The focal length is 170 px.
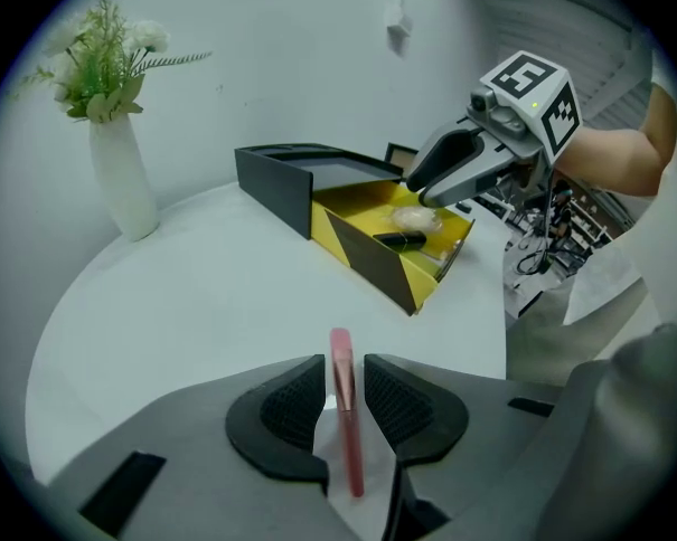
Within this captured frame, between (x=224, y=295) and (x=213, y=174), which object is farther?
(x=213, y=174)

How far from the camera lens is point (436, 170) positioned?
0.174m

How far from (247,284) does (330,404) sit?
0.121 metres

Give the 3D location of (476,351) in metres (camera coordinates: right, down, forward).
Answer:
(0.128, 0.075, 0.122)

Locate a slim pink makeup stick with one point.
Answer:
(345,425)

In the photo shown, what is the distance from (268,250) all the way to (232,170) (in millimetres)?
305

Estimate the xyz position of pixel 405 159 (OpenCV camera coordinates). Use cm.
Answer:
(20.6, -34.5, 45.0)

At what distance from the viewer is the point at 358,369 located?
0.396 feet

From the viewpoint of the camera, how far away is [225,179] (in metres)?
0.327

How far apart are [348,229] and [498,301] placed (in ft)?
0.720

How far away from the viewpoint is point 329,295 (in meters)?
0.151

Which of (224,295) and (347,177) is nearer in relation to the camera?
(224,295)

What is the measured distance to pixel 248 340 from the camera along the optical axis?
11.1 cm

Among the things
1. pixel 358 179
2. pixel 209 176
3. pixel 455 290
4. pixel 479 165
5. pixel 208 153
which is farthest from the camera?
pixel 209 176

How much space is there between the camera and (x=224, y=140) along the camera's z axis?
274 millimetres

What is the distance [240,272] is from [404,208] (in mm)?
226

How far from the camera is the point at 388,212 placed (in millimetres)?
283

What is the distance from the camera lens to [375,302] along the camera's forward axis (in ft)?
0.498
